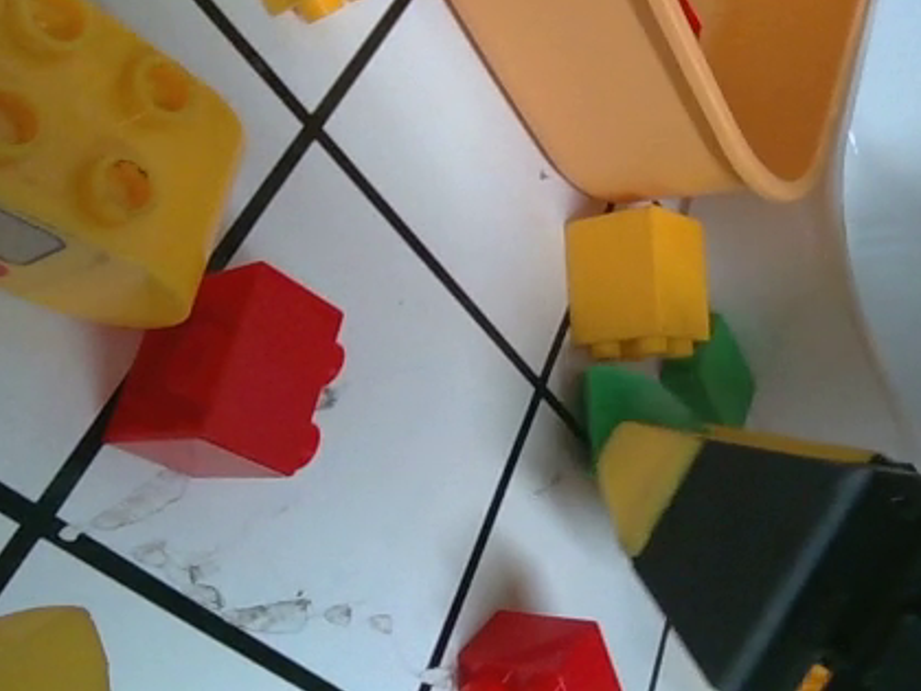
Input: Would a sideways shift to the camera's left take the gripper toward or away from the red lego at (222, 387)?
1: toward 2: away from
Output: 1: toward
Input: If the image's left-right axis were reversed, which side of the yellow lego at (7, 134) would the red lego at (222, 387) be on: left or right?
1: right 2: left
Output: 2: left
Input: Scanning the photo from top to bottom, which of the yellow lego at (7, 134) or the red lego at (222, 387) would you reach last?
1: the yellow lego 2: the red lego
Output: 2: the red lego
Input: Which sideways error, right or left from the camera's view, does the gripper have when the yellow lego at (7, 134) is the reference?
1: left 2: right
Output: 2: right
